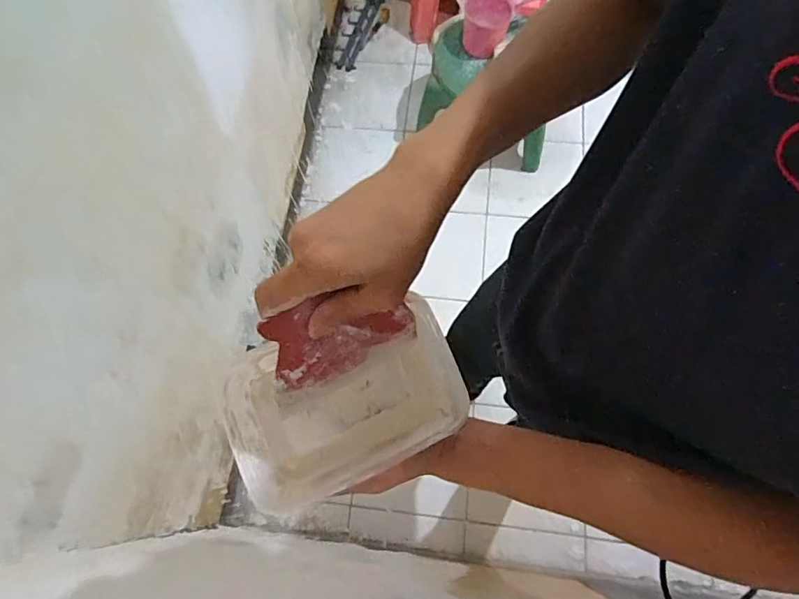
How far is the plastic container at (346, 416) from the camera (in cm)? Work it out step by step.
Edges: (230, 449), (452, 355)
True size ~ 18.6 cm
Size in pixels = sqrt((452 - 230)**2 + (449 - 355)**2) = 241 px
Focal length ~ 500 px
Distance from the camera = focal length * true size / size in pixels = 500 * 18.6 / 241 = 38.6 cm
